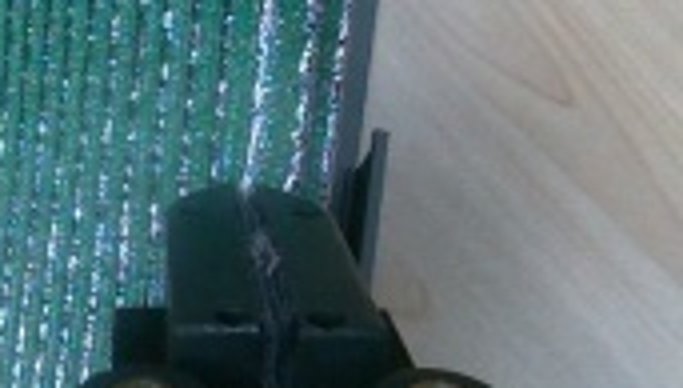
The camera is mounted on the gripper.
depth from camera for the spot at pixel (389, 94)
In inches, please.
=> Its depth is about 9.1 inches.
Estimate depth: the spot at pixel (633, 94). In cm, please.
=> That's 24.0 centimeters.
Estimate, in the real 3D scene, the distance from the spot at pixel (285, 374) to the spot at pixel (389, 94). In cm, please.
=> I get 15.9 centimeters.
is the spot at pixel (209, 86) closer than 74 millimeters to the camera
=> no
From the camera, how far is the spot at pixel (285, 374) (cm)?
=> The camera is 7.9 centimeters from the spot at pixel (285, 374).
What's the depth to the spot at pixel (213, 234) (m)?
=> Roughly 0.096 meters.
